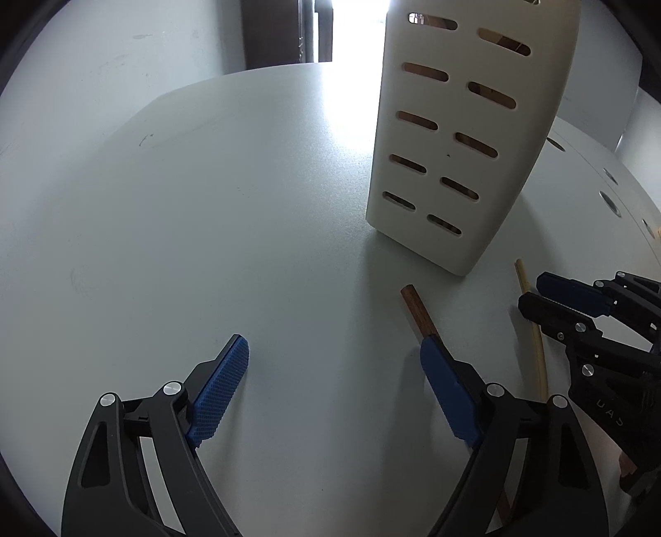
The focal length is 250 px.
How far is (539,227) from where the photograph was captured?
6.95 inches

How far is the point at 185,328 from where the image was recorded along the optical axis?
0.419ft

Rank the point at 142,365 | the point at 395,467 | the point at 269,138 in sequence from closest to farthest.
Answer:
the point at 395,467 → the point at 142,365 → the point at 269,138

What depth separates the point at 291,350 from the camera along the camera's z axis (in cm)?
12.5

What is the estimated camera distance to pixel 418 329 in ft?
0.431

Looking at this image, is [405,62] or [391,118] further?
[391,118]

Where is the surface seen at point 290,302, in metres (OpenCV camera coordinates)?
(-0.025, 0.017, 0.139)

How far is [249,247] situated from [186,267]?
1.81 inches

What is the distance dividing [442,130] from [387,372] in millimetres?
119

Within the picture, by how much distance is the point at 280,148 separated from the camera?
0.224m

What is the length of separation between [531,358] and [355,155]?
0.714 feet

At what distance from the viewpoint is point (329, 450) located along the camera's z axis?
0.098 metres

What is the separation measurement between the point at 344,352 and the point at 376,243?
0.242 ft

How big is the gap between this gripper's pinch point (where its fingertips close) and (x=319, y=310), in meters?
0.017

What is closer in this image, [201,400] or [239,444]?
[201,400]

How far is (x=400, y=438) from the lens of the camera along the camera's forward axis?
0.101 m

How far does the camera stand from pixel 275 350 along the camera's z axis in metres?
0.125

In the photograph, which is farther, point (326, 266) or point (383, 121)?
point (326, 266)

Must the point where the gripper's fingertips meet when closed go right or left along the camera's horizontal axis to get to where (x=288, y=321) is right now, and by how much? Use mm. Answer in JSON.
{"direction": "left", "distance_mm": 24}

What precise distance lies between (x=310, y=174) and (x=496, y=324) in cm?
17.7

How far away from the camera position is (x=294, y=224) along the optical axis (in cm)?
16.9

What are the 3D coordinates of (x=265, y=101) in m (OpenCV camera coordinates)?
(-0.103, -0.254, 0.307)

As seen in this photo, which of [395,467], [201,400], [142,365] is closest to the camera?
[201,400]

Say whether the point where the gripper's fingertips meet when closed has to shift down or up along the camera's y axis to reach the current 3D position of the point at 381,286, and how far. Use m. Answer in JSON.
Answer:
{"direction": "up", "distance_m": 0.026}

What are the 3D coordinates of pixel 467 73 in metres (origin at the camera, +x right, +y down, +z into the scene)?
(0.051, -0.076, 0.064)

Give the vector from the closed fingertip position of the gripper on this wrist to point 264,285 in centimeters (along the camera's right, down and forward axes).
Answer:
(-4.1, -2.7, 1.4)

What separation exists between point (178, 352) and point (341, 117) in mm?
290
